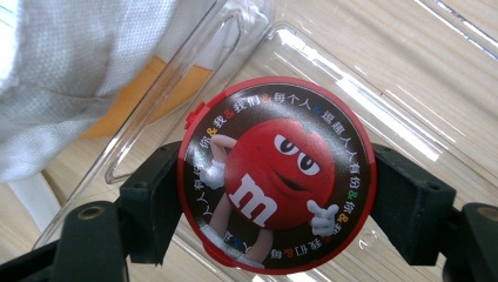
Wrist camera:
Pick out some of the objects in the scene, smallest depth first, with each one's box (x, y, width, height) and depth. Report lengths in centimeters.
- white fabric bag: [0, 0, 179, 182], 5.9 cm
- clear plastic tray: [38, 0, 460, 281], 15.7 cm

